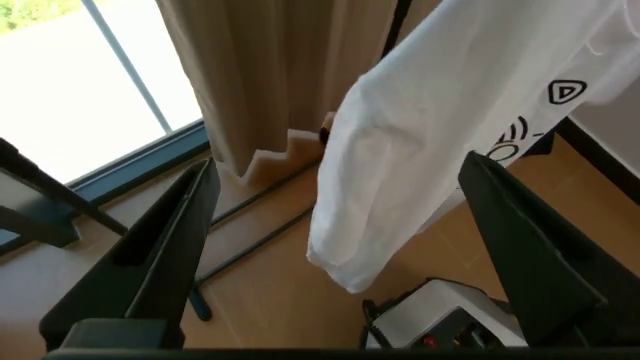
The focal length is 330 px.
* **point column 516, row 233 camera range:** 0.10 meters.
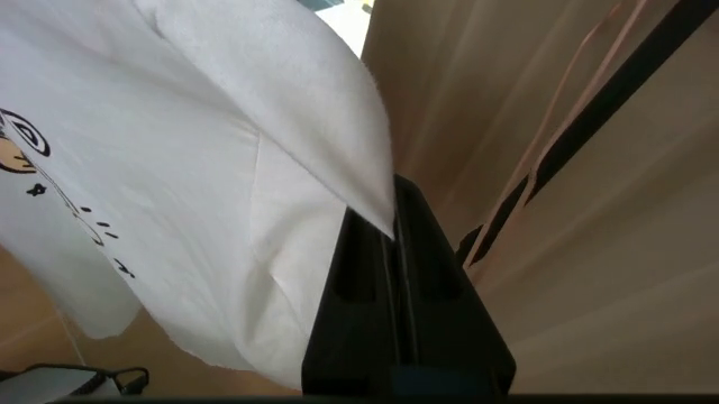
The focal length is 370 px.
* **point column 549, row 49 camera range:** 0.48 meters.
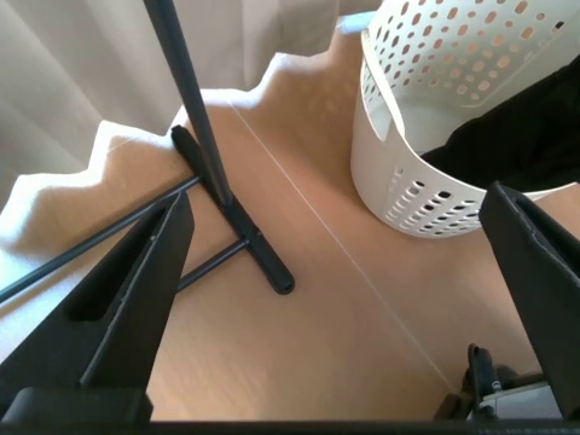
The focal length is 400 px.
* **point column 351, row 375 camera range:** 0.69 meters.
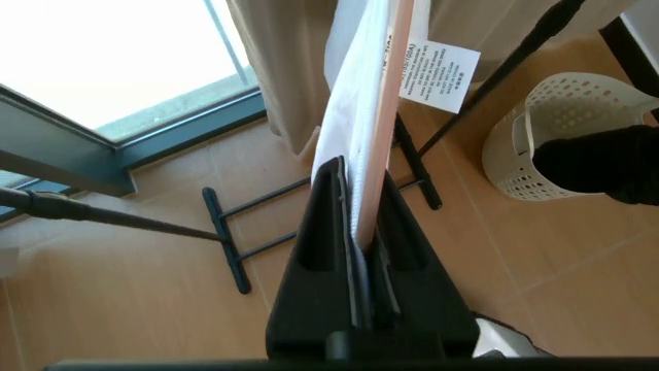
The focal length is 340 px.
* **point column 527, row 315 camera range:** 1.13 meters.
